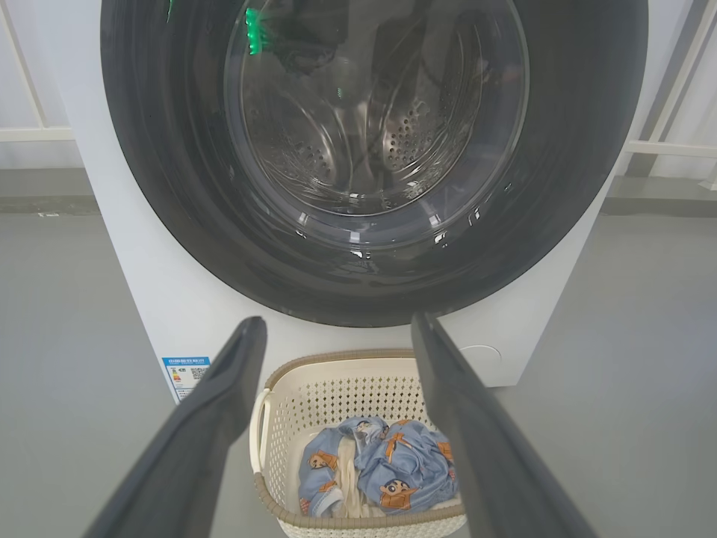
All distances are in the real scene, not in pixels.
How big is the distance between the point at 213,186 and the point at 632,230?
130.0cm

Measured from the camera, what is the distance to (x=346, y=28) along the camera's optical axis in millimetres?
346

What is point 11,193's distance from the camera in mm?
965

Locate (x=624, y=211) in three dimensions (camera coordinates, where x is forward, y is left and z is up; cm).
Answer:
(128.6, -91.2, 19.5)

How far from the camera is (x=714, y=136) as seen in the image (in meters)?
1.271

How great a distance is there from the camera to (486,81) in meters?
0.374

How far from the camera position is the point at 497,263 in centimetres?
42.8

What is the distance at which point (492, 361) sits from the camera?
599 millimetres

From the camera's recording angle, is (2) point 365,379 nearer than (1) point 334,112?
No

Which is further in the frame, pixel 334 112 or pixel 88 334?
pixel 88 334

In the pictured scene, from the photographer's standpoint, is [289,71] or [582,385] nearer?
[289,71]

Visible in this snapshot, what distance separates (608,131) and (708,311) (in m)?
0.799

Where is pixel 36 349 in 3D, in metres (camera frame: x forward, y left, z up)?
(0.663, 0.597, -0.150)

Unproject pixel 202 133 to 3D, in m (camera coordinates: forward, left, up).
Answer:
(0.339, 0.146, 0.126)

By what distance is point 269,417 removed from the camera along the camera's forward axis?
0.463 meters

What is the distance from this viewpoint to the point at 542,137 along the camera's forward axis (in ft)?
1.219

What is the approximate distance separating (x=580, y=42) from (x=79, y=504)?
767 millimetres

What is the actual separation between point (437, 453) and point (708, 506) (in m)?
0.397

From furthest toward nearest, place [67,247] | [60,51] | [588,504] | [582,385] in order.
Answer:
[67,247] → [582,385] → [588,504] → [60,51]

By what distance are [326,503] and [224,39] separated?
48.3 cm

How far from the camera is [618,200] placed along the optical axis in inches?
50.06

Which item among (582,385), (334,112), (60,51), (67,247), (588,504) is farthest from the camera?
(67,247)

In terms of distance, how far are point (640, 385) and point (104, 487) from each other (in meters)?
0.870
